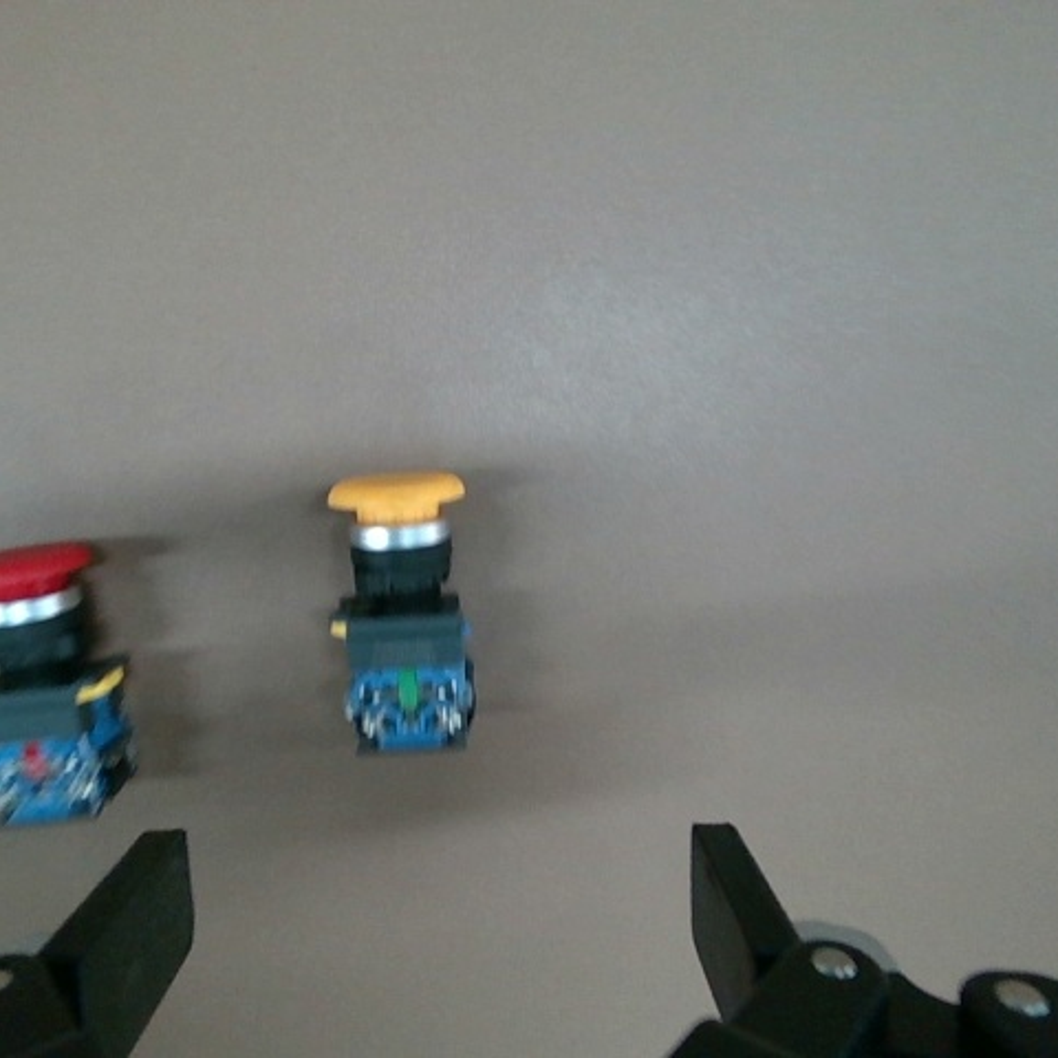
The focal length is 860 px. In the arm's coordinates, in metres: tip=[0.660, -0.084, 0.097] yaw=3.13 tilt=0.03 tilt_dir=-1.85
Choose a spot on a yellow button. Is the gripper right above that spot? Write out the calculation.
Yellow button: at (404, 629)
Spot straight below the gripper: (454, 710)
Gap right in the picture ≈ -0.014 m
Gap up in the picture ≈ 0.024 m
Picture right, in the arm's axes = (cos(yaw), sin(yaw)) = (cos(3.13), sin(3.13)) = (-1.000, 0.012)
Picture up, in the arm's axes = (-sin(yaw), cos(yaw)) = (-0.012, -1.000)
Move = gap right · picture right + gap up · picture up = -0.014 · (-1.000, 0.012) + 0.024 · (-0.012, -1.000) = (0.014, -0.024) m
Goal = tip + move = (0.660, -0.084) + (0.014, -0.024) = (0.674, -0.108) m
Length of the move = √(0.014² + (-0.024)²) = 0.028 m
Lined up (within 0.02 m)? 0.028 ≥ 0.02, so no
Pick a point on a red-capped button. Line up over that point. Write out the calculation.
Red-capped button: at (34, 684)
Spot straight below the gripper: (454, 710)
Gap right in the picture ≈ -0.124 m
Gap up in the picture ≈ 0.009 m
Picture right, in the arm's axes = (cos(yaw), sin(yaw)) = (cos(3.13), sin(3.13)) = (-1.000, 0.012)
Picture up, in the arm's axes = (-sin(yaw), cos(yaw)) = (-0.012, -1.000)
Move = gap right · picture right + gap up · picture up = -0.124 · (-1.000, 0.012) + 0.009 · (-0.012, -1.000) = (0.124, -0.010) m
Goal = tip + move = (0.660, -0.084) + (0.124, -0.010) = (0.784, -0.094) m
Length of the move = √(0.124² + (-0.010)²) = 0.124 m
Lined up before moving (within 0.02 m)? 0.124 ≥ 0.02, so no
